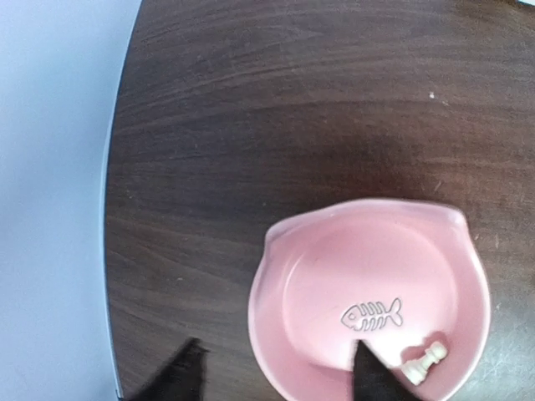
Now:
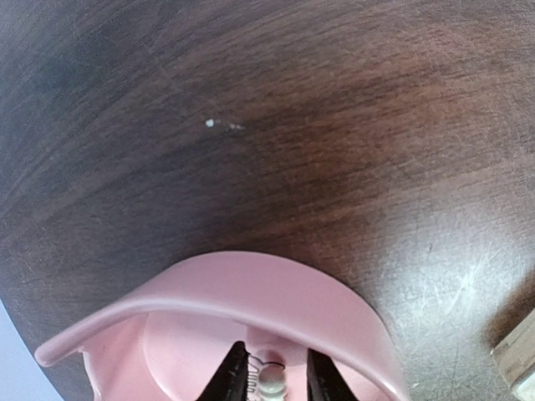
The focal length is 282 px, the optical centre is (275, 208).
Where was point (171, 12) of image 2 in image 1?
[420, 34]
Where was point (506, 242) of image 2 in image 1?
out of view
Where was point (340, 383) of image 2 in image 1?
on the gripper
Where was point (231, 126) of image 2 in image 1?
[443, 102]
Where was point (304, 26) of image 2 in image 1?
[485, 72]
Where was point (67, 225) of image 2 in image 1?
[284, 117]
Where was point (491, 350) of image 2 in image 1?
out of view
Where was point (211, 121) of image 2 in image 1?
[432, 95]
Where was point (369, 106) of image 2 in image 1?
[506, 119]
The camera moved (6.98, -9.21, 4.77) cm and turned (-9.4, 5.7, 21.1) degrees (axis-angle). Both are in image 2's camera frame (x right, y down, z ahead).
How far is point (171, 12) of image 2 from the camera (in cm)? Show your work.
Match in image 1: (420, 34)
Lens distortion: too large to triangulate
Estimated depth: about 8.3 cm
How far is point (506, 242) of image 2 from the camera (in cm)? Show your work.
Match in image 1: out of view, so can't triangulate
Estimated depth: about 7.9 cm
